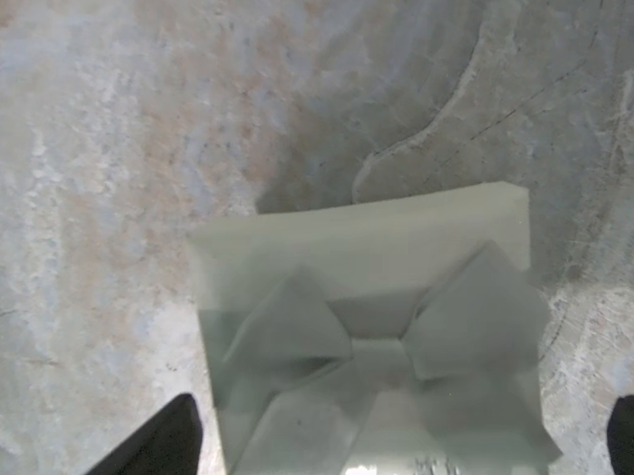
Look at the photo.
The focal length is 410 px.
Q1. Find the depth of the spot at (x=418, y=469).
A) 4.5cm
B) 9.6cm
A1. B)

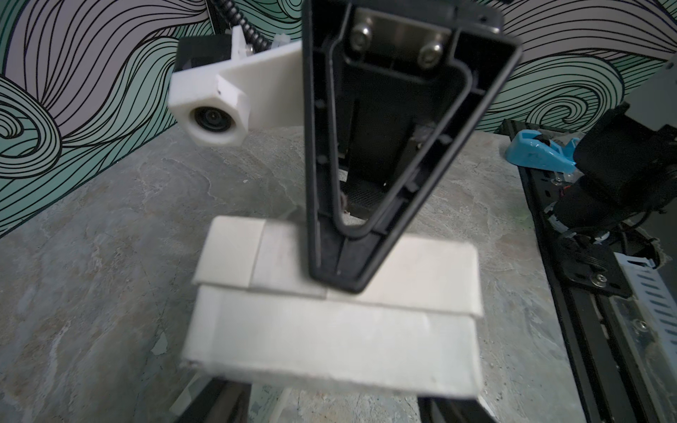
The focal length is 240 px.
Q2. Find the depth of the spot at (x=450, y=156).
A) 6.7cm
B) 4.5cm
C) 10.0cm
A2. A)

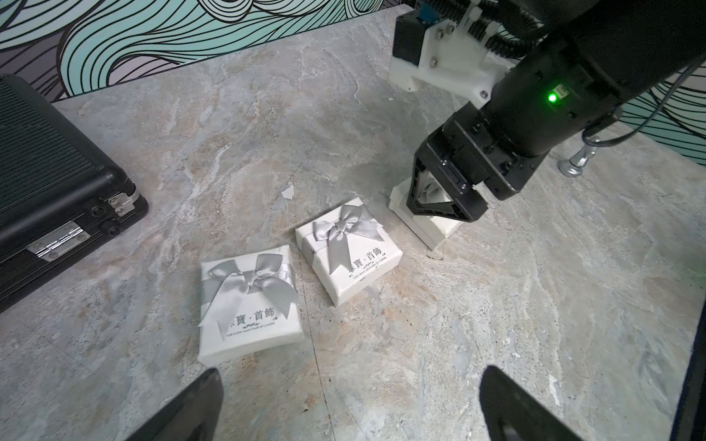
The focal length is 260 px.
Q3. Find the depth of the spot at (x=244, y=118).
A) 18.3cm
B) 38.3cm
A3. B)

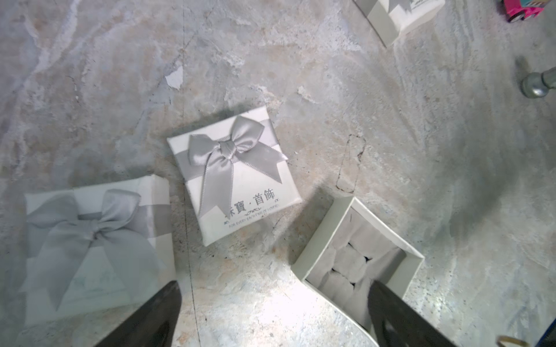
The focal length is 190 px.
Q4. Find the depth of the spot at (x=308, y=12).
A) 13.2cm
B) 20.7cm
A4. B)

